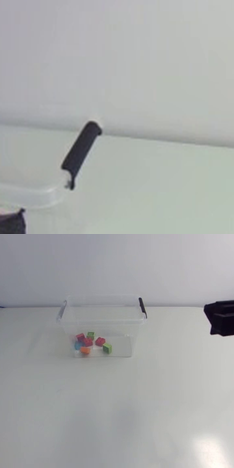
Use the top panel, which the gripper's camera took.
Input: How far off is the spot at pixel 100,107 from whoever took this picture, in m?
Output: 0.773 meters
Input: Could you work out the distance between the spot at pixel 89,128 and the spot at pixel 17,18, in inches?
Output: 15.3 inches
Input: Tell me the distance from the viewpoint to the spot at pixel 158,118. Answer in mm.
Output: 756 millimeters
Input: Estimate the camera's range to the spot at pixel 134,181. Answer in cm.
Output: 64.3 centimeters
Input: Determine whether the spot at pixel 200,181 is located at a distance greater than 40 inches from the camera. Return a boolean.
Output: False
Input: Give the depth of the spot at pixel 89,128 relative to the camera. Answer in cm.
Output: 44.1 centimeters
